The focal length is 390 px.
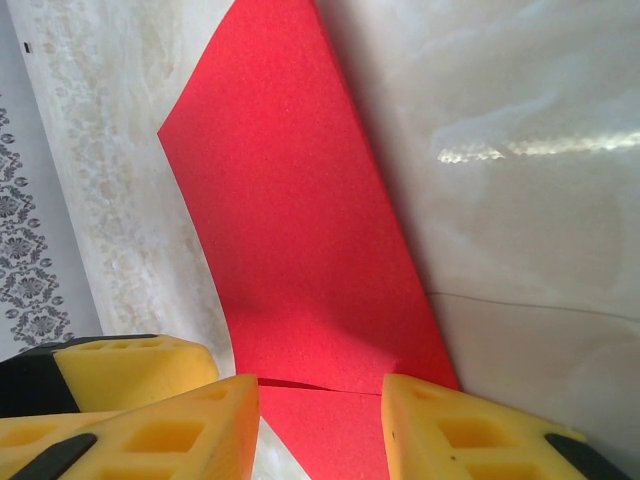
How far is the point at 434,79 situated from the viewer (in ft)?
0.225

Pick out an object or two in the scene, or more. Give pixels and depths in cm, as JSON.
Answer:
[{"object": "paper", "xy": [290, 229], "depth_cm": 10.9}]

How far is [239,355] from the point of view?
159mm

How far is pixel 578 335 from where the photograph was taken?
0.198 feet

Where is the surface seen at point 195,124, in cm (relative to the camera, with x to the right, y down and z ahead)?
(-4.3, -4.2, 13.6)

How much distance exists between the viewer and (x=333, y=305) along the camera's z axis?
0.337ft

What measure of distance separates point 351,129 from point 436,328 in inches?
1.77

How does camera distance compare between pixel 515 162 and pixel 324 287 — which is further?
pixel 324 287

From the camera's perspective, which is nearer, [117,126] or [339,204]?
[339,204]

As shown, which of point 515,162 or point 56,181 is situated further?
point 56,181

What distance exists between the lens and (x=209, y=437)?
0.063 meters

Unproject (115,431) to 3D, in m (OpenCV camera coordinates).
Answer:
(-0.034, 0.031, 0.065)

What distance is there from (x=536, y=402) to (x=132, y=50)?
20.3 centimetres

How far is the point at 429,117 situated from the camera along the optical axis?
7.1cm

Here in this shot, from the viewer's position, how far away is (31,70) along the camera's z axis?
456mm

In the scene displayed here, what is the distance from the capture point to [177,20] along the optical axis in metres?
0.137

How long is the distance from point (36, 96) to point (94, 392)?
0.478 metres
